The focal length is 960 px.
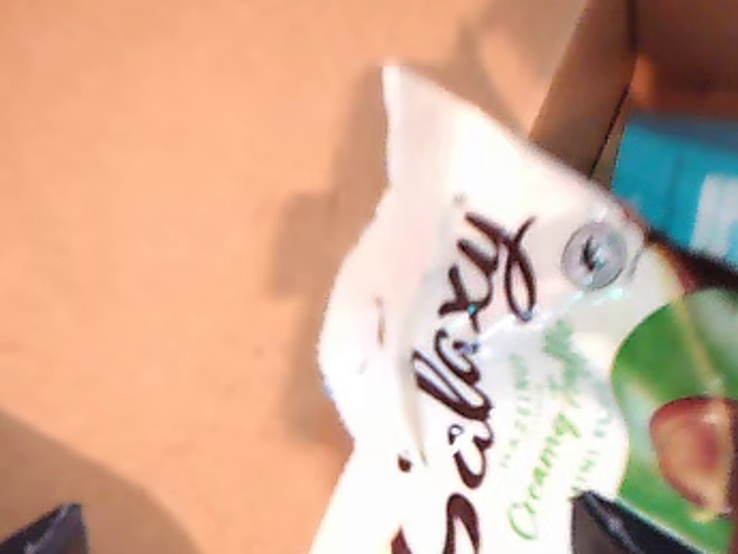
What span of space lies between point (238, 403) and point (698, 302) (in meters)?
0.098

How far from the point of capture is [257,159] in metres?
0.225

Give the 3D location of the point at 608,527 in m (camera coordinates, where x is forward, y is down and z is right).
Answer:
(0.119, 0.030, 0.029)

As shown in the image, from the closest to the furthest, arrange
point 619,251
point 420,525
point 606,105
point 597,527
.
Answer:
1. point 597,527
2. point 420,525
3. point 619,251
4. point 606,105

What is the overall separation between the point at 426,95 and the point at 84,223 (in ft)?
0.327

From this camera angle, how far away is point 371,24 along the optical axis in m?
0.225

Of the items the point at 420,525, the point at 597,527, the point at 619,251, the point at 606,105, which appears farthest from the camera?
the point at 606,105

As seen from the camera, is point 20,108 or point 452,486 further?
point 20,108

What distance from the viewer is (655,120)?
263mm

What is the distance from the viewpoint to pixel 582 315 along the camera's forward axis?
20.0 centimetres

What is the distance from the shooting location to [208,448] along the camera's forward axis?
204mm

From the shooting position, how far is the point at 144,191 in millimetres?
233

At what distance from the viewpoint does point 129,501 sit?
0.207 metres

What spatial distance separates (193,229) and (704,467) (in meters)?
0.121

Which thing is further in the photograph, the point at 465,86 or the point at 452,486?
the point at 465,86

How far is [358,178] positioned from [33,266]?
8.7 centimetres

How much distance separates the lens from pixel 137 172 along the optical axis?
0.236 metres

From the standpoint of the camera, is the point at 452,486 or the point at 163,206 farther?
the point at 163,206

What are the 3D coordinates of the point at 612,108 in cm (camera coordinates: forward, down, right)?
(25.9, -4.4, 6.3)

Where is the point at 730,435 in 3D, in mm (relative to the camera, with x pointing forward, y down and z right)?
(199, 32, 72)

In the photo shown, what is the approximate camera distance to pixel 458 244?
0.618 feet

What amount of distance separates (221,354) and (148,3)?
0.100m

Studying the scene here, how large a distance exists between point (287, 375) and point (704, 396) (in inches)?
3.34
